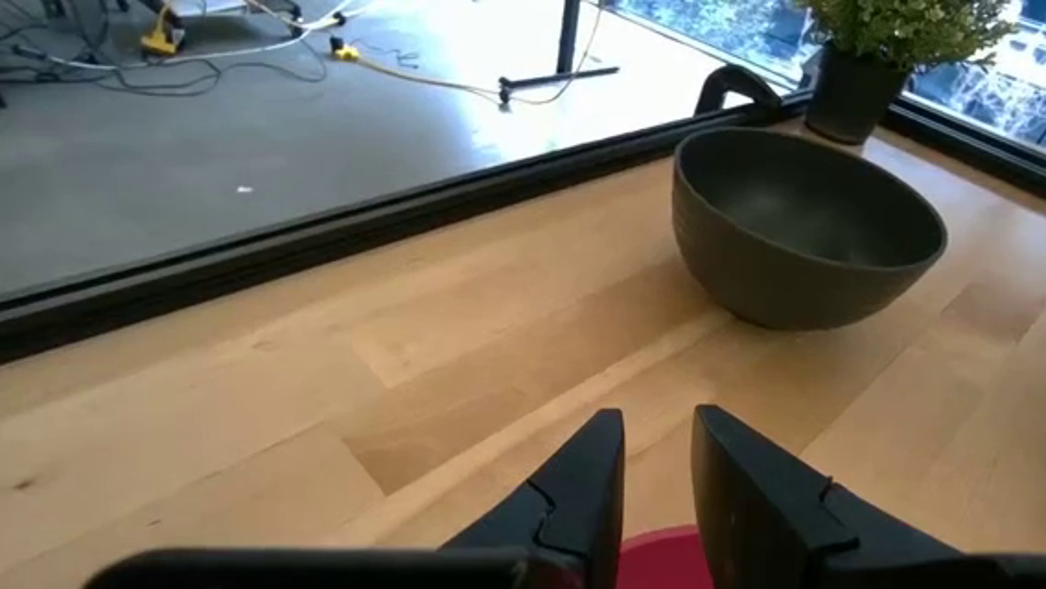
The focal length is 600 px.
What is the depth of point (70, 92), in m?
1.97
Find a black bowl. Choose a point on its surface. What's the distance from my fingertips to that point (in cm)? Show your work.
Where the fingertips would meet: pixel (649, 442), depth ≈ 11.0 cm
Black bowl: pixel (807, 236), depth ≈ 39.4 cm
Forward = object depth − fingertip depth = 39.4 − 11.0 = 28.4 cm
Right of the fingertips ≈ 13.1 cm
Down from the fingertips ≈ -8.6 cm
Distance = √(forward² + right² + down²) = √(28.4² + 13.1² + (-8.6)²) = 32.4 cm
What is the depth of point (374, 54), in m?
2.70
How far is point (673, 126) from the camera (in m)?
0.51
